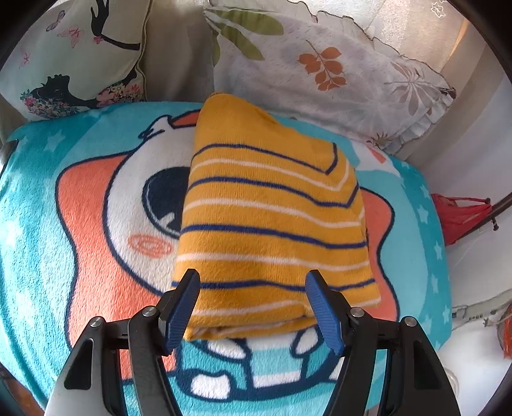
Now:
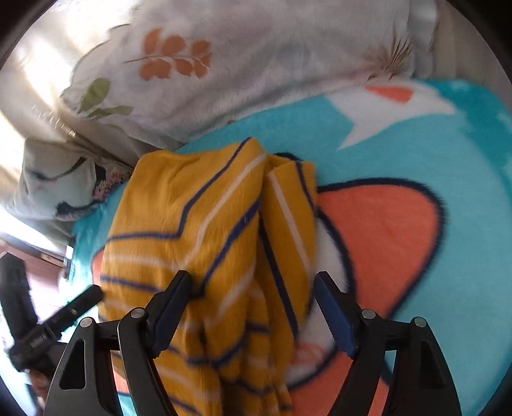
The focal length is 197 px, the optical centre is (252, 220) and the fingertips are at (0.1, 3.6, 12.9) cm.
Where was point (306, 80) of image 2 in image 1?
[347, 127]
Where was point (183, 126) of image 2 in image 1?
[266, 98]
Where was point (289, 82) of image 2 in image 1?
[342, 123]
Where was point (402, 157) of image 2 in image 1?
[378, 185]
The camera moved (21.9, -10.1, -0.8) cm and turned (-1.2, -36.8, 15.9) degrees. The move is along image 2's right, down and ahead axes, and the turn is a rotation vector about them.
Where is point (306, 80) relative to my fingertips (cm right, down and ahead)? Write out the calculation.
Same point in image 1: (347, 127)
Lens distortion: too large to triangulate
Depth ≈ 16.3 cm
Right of the camera ≈ 5.6 cm
Down from the camera ≈ -14.7 cm
Offset = (right, down, depth) - fingertips = (5.6, -14.7, 16.3) - (0.1, 3.6, 12.9) = (5.5, -18.3, 3.4) cm
Is that point where the fingertips would close? no
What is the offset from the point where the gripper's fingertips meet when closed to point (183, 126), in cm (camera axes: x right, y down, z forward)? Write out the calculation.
Same point in image 1: (266, 98)
Lens distortion: significant, but it mostly cancels in the depth
With the camera's turn undone = (266, 98) rotated by (1.2, 36.8, -15.9) degrees = (370, 43)
Parallax in x = 370 - 183 = 187 px
Pixels from centre = 370 - 252 = 118 px
Depth = (focal length · move right - pixels from centre · move ahead) / parallax = (197 · 21.9 - 118 · (-0.8)) / 187 = (4314.3 - (-94.4)) / 187 = 4408.7 / 187 = 23.6 cm
Right of the camera ≈ -9.4 cm
Down from the camera ≈ -12.8 cm
Offset = (right, down, depth) - fingertips = (-9.4, -12.8, 23.6) - (0.1, 3.6, 12.9) = (-9.5, -16.4, 10.7) cm
Is that point where the fingertips would close? no
